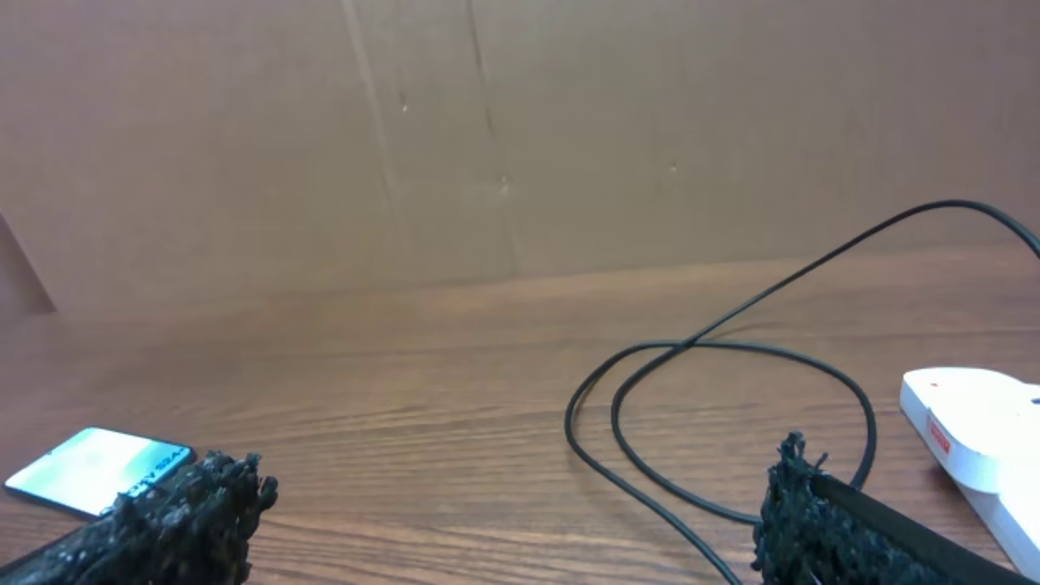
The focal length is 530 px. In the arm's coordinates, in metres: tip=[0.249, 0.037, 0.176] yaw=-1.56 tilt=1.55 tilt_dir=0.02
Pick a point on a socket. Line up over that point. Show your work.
Socket: pixel (975, 431)
Spot straight below the gripper: below the image
Error right in the image ≈ 0.205 m
Error up in the image ≈ 0.136 m
Image right, in the arm's axes = (cos(yaw), sin(yaw)) = (cos(-1.56), sin(-1.56)) = (0.011, -1.000)
Image up, in the arm's axes = (-sin(yaw), cos(yaw)) = (1.000, 0.011)
Move = error right × image right + error up × image up = 0.205 × (0.011, -1.000) + 0.136 × (1.000, 0.011) = (0.138, -0.204) m
Target = tip + move = (0.249, 0.037) + (0.138, -0.204) = (0.387, -0.167) m
Length of the move = √(0.138² + (-0.204)²) = 0.246 m
Lined up already (within 0.02 m)? 0.246 ≥ 0.02, so no
